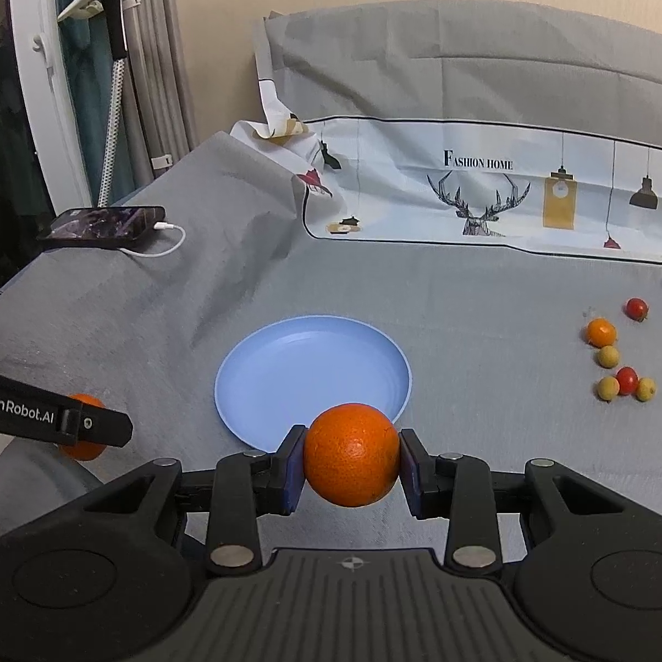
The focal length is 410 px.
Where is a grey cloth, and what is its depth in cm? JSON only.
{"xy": [487, 325], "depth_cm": 50.2}
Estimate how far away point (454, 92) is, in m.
0.613
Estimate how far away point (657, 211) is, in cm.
57.6
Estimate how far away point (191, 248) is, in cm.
44.7
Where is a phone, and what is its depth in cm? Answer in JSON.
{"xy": [109, 228], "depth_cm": 38.6}
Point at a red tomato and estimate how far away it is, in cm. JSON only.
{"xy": [628, 379], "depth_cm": 38.5}
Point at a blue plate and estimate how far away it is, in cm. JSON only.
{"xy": [301, 367], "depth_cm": 44.6}
